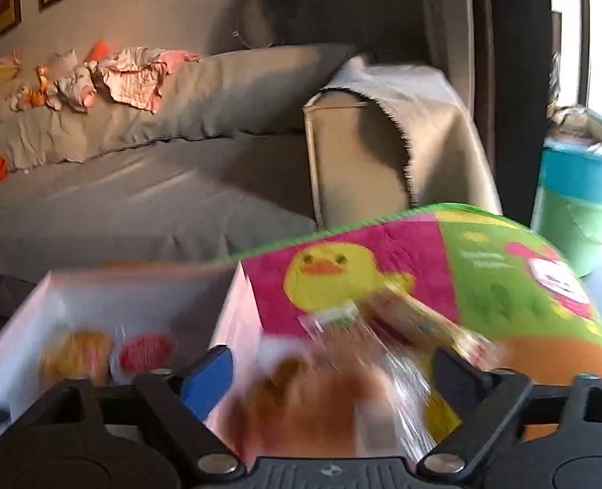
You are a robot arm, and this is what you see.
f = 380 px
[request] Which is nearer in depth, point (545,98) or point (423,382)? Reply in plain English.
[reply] Going with point (423,382).
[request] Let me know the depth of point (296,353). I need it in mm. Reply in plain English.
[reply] 290 millimeters from the camera.
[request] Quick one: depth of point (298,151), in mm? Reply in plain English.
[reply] Approximately 968 millimeters.
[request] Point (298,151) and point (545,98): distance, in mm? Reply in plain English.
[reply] Looks like 732 millimeters.
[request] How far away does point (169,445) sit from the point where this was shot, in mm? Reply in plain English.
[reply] 63 millimeters.
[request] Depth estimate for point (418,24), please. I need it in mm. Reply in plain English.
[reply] Estimated at 1079 millimeters.
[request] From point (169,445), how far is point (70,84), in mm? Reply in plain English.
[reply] Around 1601 millimeters, point to point.
